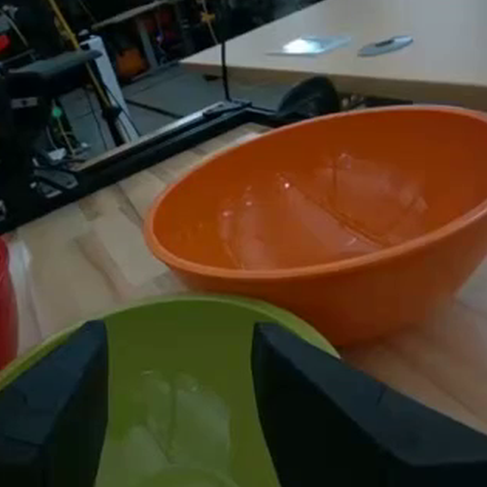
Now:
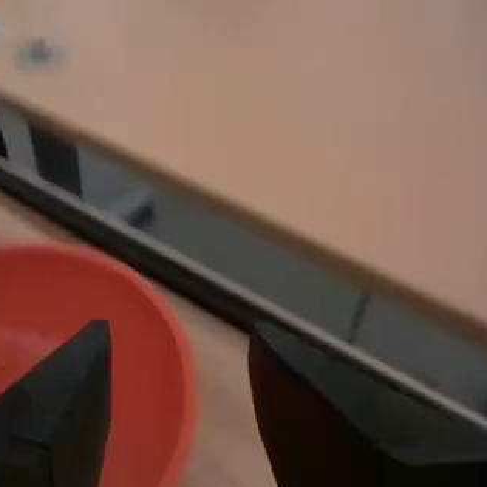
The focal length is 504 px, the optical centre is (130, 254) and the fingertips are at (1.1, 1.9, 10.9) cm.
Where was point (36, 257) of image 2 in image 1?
[354, 118]
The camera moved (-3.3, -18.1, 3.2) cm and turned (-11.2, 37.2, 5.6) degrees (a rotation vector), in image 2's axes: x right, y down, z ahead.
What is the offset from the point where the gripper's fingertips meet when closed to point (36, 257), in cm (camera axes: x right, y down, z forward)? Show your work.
In image 1: (354, 118)
Lens distortion: small
Corrected for the turn = (354, 118) rotated by (11.2, -37.2, -5.6) degrees = (-5, 8)
Parallax in y = 8 - 257 = -249 px
Pixels from centre = 8 - 254 = -246 px
Depth = (focal length × move down - pixels from centre × move ahead) / parallax = (504 × (-18.1) - (-246) × 3.2) / (-249) = (-9122.4 - (-787.2)) / (-249) = -8335.2 / (-249) = 33.5 cm
Right of the camera = (x - centre x) × depth / focal length = (36 - 130) × 33.5 / 504 = -6.2 cm
Down from the camera = (y - centre y) × depth / focal length = (257 - 254) × 33.5 / 504 = 0.2 cm
From the fingertips = (right, down, depth) - fingertips = (-6.2, 0.2, 33.5) - (1.1, 1.9, 10.9) = (-7.3, -1.7, 22.6) cm
Between the fingers? no
